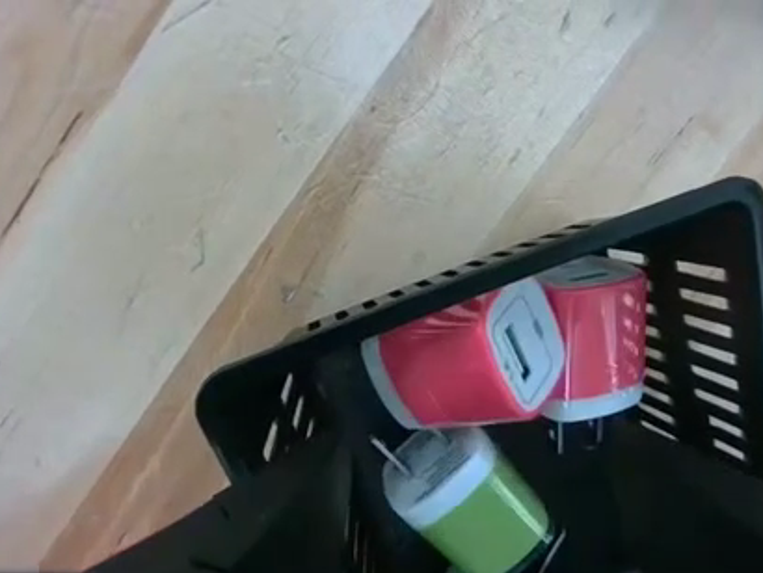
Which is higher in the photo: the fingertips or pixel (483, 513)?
The fingertips
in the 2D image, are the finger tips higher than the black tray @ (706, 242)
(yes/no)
No
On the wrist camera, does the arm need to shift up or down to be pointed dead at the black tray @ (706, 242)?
up
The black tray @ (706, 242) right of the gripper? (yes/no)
Yes
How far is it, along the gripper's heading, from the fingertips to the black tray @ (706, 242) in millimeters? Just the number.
32
